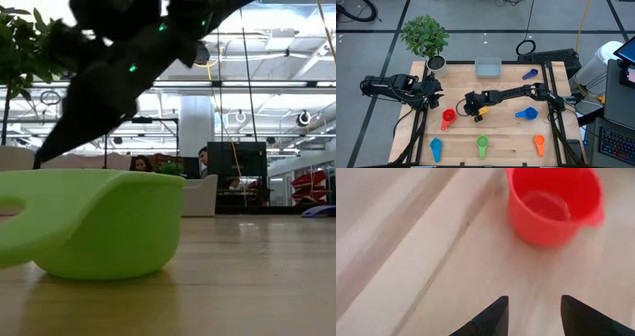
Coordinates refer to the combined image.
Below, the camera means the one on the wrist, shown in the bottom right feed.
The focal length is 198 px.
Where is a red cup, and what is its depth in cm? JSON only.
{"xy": [551, 198], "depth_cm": 22.3}
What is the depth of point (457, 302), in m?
0.175
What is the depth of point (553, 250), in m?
0.210
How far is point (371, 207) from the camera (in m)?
0.194
